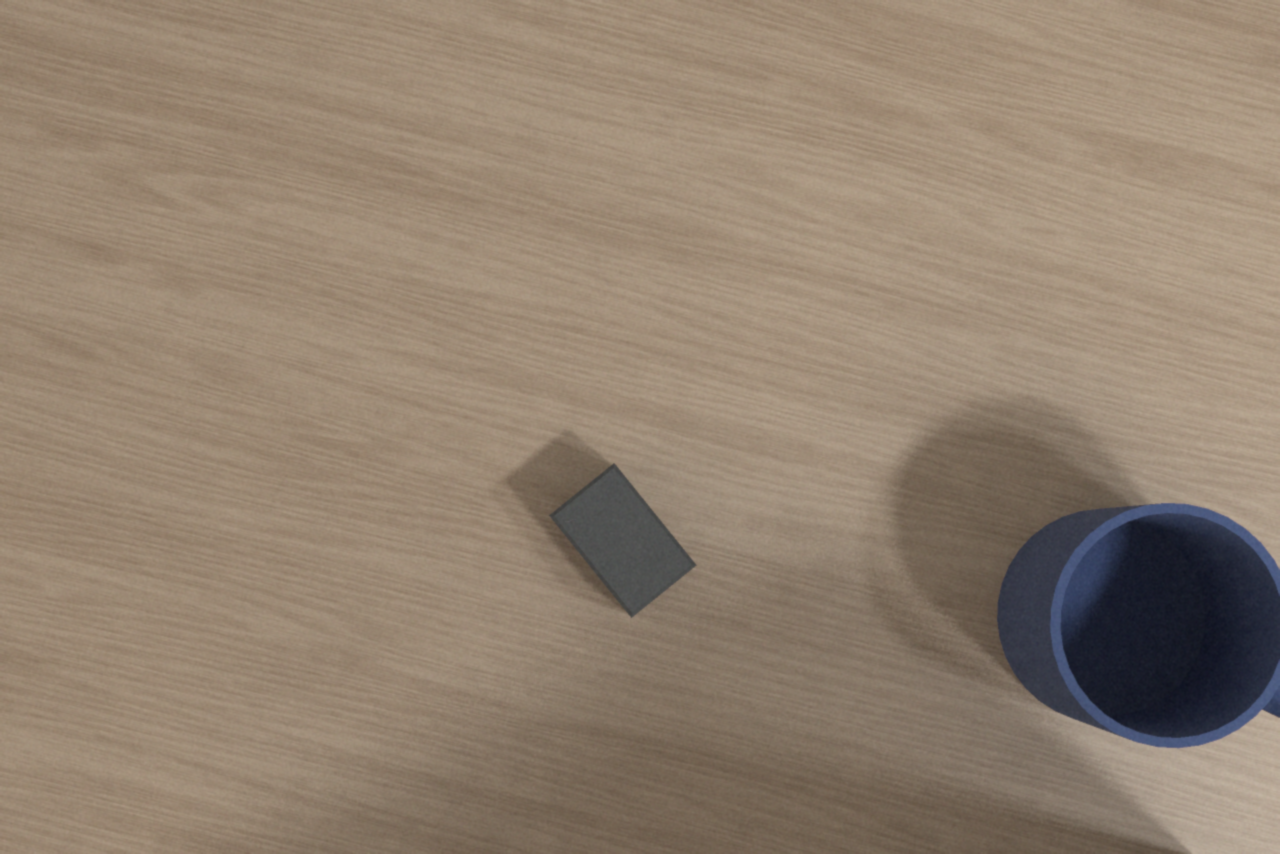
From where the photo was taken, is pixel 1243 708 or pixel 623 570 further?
pixel 623 570

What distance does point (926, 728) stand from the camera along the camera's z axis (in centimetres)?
72.0

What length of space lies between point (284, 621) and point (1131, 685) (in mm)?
285

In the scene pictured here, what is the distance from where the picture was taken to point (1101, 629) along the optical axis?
28.27 inches

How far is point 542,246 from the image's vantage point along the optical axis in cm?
72.8

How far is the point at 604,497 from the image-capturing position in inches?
27.18

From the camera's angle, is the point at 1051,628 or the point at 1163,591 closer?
the point at 1051,628

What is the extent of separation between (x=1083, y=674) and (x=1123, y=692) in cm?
1.5

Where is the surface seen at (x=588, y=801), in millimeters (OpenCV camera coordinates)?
(-17, 126, 717)

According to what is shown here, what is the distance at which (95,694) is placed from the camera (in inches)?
28.25

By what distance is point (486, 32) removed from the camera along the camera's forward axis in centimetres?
73.2

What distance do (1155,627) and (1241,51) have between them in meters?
0.200

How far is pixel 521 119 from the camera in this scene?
0.730 meters

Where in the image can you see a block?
(622, 540)

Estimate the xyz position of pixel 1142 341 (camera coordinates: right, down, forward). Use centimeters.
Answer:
(17.1, -2.9, 72.8)

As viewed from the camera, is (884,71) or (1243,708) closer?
(1243,708)

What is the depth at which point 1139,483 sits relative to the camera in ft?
2.379

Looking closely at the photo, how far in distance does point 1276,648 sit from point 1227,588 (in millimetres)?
51
